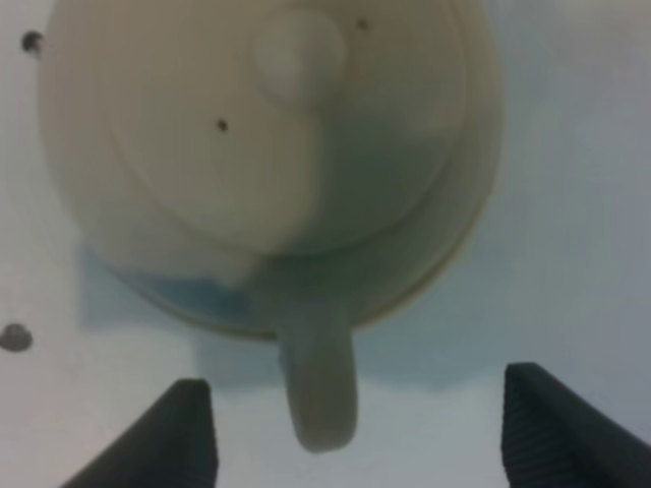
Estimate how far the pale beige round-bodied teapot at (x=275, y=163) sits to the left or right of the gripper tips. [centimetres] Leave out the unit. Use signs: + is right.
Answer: -1.4
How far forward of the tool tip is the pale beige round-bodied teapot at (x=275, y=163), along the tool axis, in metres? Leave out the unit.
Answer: 0.053
